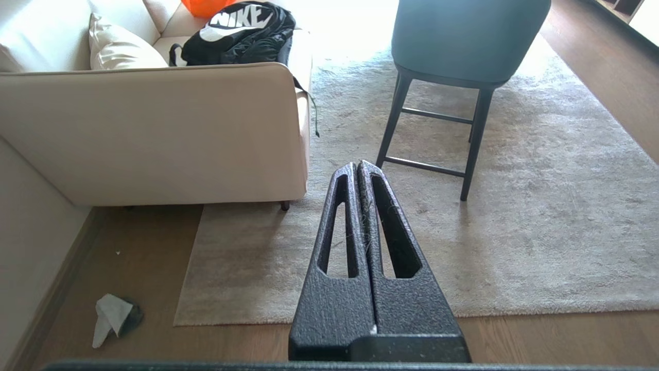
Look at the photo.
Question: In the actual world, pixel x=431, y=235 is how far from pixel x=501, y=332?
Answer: about 0.38 metres

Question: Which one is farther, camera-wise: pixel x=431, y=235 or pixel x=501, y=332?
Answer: pixel x=431, y=235

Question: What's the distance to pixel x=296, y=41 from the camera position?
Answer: about 1.32 metres

